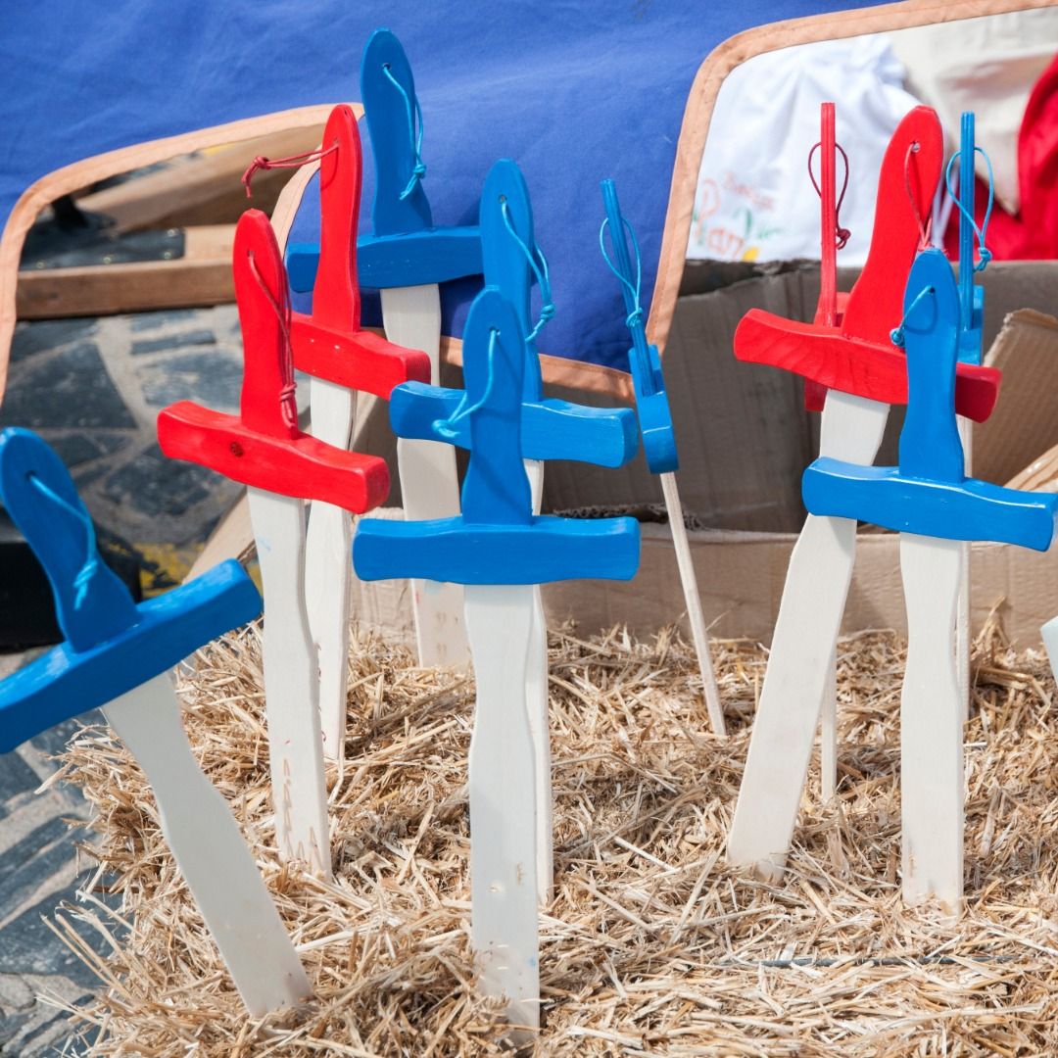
Query: Actual length of the wooden toy sword located at (843, 435), please. (Unit: centimetres)
Result: 46.5
Query: Please check if the wooden toy sword located at (843, 435)'s width goes beyond 7 cm. (Y/N)
Result: Y.
Query: Would the white wooden blade located at (803, 657) make it through a 7.1 cm-wide passage? (Y/N)
Result: Y.
Query: Between the white cloth located at (780, 146) and the red hanging cord located at (914, 201), which is further from where the shot was taken?
Result: white cloth
Query: Could you work out the distance between the blue hanging cord located at (537, 272) and the white cloth located at (780, 146) (centimetres)?
Result: 99.9
Query: What's the spatial distance between the wooden toy sword located at (843, 435) and the white wooden blade located at (803, 657) (centimetres)?
Result: 13.7
Query: depth from camera for the white wooden blade located at (803, 657)
(Unit: centimetres)
Result: 116.7
